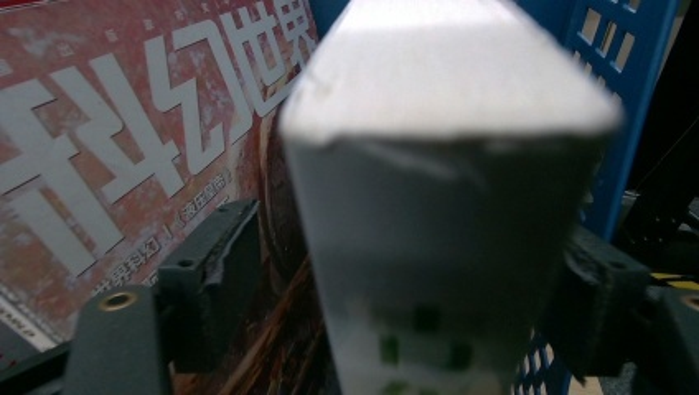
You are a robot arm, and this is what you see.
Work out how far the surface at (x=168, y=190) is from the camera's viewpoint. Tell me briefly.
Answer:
Somewhere near 10.6 cm.
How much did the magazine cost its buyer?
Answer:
I can't tell from the photo.
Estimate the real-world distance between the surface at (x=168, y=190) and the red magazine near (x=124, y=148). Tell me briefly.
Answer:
Approximately 1.8 cm.
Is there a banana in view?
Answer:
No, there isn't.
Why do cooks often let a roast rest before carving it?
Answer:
So it keeps more of its juices.
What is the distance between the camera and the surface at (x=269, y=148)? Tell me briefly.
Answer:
Approximately 15.5 cm.
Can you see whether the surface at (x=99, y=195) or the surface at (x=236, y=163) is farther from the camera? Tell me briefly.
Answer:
The surface at (x=236, y=163), by depth.
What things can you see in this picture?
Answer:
I can see a blurry white box-like object with green marks, a reddish magazine with large Chinese characters, a blue plastic basket and dark gripper fingers.
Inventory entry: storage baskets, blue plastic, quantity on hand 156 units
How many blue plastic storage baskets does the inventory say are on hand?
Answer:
The inventory lists 156 units on hand.
